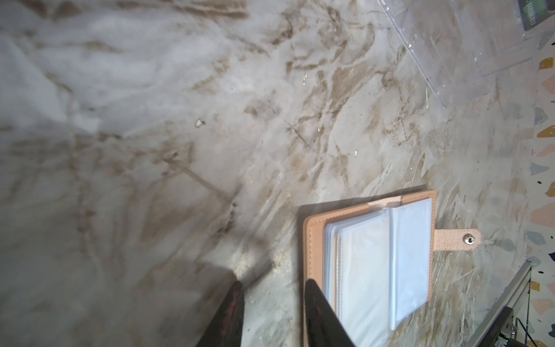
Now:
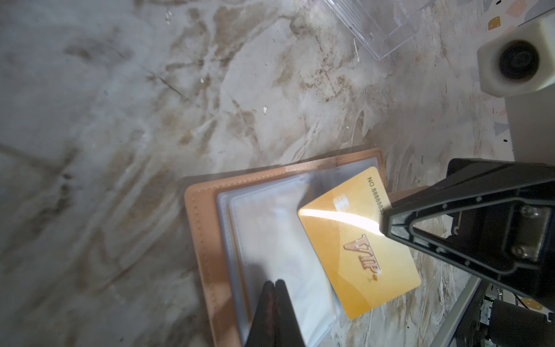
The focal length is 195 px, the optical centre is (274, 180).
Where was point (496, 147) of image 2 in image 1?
[529, 188]
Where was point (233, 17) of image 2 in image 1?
[344, 75]
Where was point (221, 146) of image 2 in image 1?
[324, 183]
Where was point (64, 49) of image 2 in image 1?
[244, 109]
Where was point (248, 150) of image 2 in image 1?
[340, 187]
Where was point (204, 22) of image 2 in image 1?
[326, 81]
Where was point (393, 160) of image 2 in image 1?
[441, 199]
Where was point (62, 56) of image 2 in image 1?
[242, 114]
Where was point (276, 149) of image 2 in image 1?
[359, 187]
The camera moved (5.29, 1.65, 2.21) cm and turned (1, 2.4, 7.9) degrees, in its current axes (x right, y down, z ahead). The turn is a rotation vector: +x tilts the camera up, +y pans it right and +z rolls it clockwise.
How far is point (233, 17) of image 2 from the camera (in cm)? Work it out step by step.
In image 1: (344, 75)
Lens distortion: small, but non-square pixels can throw off triangulation
Estimated depth ≈ 10.4 cm
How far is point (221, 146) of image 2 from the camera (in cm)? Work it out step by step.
In image 1: (324, 183)
Lens distortion: small
Corrected for the turn = (324, 183) rotated by (-1, -2.4, -7.9) degrees = (316, 180)
Shift in x = 316 - 221 = 95 px
Pixels from centre = 316 - 274 = 42 px
Depth = (focal length * move right - pixels from centre * move ahead) / shift = (195 * 5.29 - 42 * 2.21) / 95 = (1031.55 - 92.82) / 95 = 938.73 / 95 = 9.9 cm
